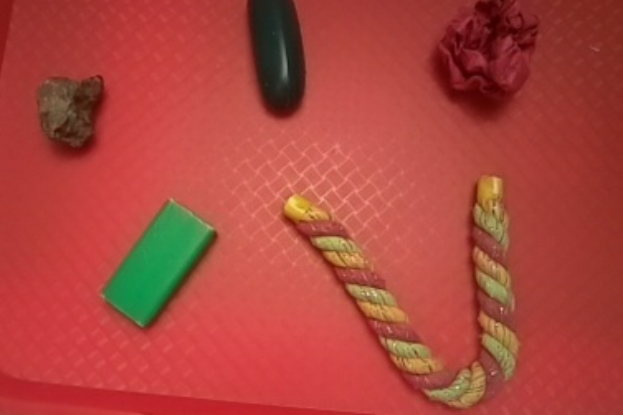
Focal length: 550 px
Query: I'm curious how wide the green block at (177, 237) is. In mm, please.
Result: 31mm
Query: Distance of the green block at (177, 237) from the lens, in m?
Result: 0.276m
